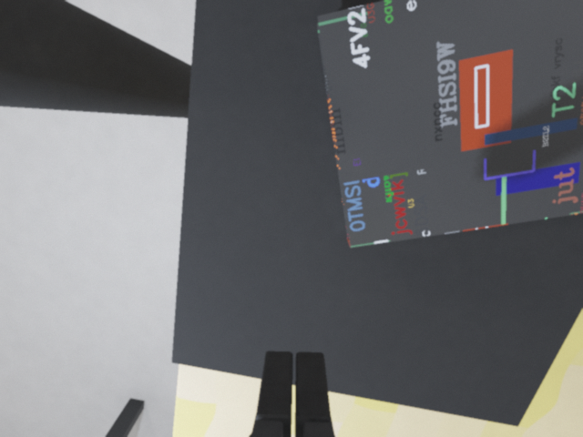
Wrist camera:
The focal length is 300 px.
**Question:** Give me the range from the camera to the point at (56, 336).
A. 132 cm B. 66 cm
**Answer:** A.

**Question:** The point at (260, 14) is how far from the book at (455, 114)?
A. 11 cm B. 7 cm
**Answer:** A.

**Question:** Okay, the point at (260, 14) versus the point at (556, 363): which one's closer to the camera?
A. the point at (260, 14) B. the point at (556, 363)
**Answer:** A.

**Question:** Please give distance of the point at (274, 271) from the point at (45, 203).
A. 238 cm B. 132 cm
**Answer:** B.

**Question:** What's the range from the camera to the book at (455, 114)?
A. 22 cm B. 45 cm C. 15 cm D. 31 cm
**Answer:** C.

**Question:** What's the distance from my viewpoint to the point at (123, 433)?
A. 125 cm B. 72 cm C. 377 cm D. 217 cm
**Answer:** A.

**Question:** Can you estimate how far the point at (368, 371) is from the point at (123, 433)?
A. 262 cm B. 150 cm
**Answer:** B.

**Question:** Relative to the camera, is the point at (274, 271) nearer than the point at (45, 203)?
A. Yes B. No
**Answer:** A.

